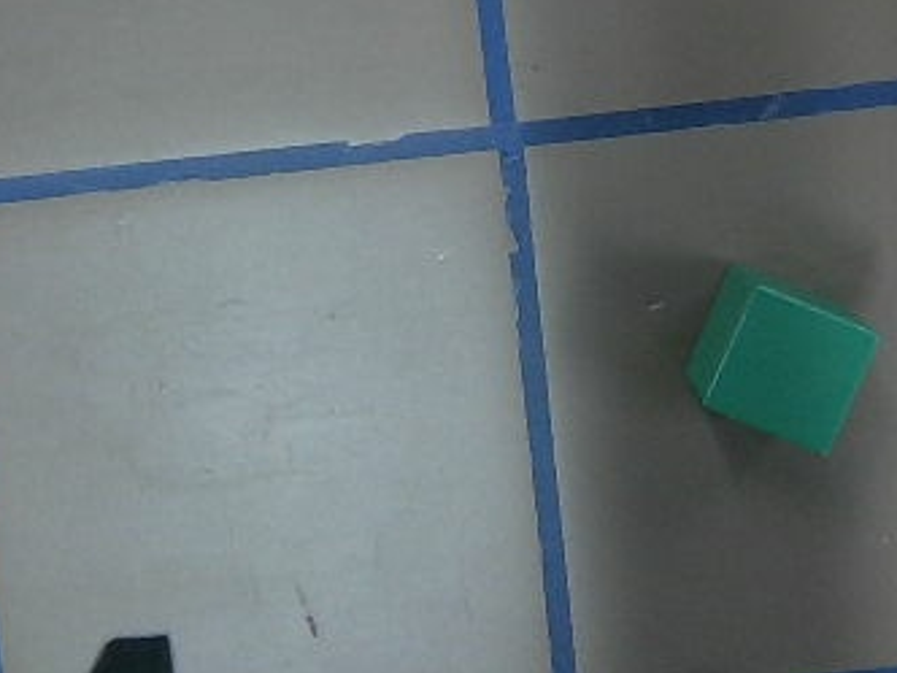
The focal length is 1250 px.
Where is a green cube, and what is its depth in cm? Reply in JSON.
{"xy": [782, 358], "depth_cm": 44.9}
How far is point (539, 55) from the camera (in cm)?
49.0
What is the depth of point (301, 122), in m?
0.496
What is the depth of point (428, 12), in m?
0.489
